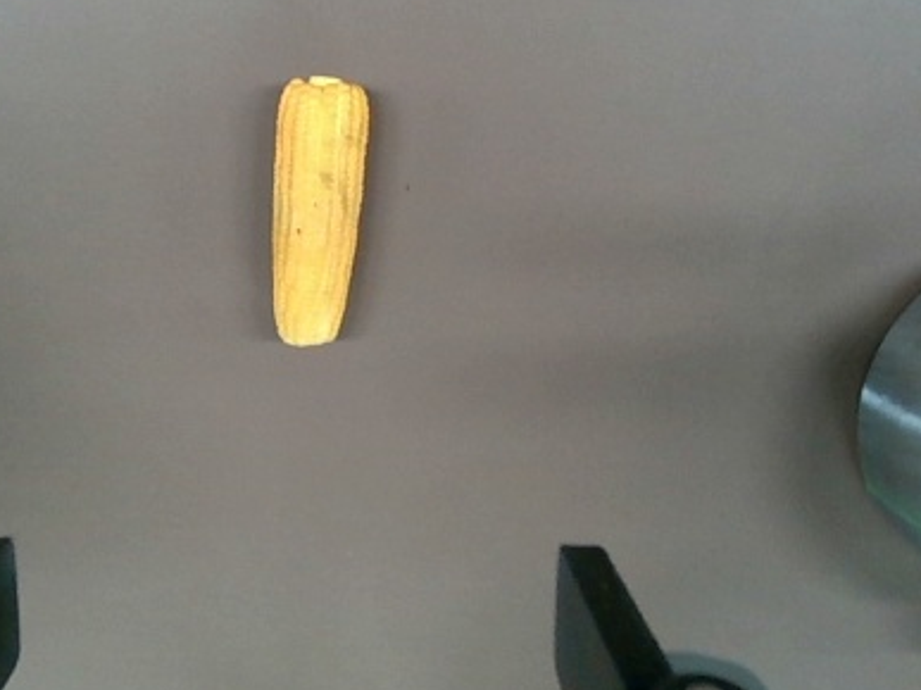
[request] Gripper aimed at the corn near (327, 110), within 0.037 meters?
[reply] No
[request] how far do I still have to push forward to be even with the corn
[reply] 0.349 meters
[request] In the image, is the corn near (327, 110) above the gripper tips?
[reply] Yes
